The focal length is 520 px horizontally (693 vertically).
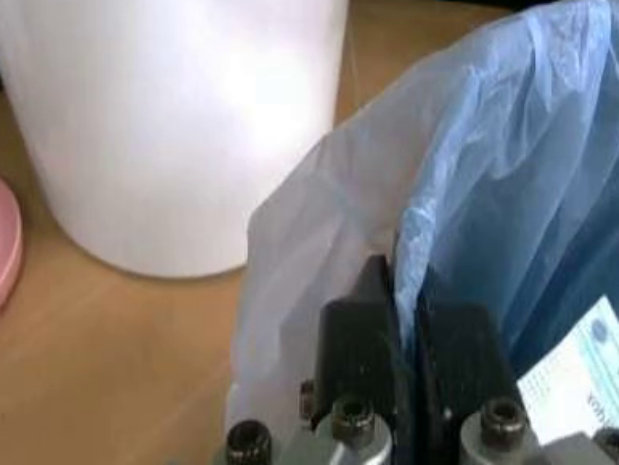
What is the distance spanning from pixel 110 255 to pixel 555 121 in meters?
0.476

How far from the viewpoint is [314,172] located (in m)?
0.186

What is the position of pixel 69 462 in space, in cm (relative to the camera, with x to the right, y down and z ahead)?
(-20.3, 14.7, 44.9)

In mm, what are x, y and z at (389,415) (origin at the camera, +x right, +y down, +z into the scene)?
(15, 25, 92)

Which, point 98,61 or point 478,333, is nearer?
point 478,333

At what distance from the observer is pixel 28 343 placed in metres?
0.508

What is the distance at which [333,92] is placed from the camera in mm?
573

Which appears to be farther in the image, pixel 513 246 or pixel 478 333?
pixel 513 246

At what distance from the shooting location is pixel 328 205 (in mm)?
174

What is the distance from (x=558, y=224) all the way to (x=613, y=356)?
0.054 m

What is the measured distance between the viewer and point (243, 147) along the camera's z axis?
0.486 metres

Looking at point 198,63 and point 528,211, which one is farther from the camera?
point 198,63

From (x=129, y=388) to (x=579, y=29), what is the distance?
0.442 meters

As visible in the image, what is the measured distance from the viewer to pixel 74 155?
0.490 metres

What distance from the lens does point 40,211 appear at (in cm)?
59.9

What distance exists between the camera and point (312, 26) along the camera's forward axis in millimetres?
473

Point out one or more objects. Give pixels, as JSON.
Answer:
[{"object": "white paper sheet", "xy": [613, 390]}]

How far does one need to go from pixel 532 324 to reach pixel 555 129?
85mm
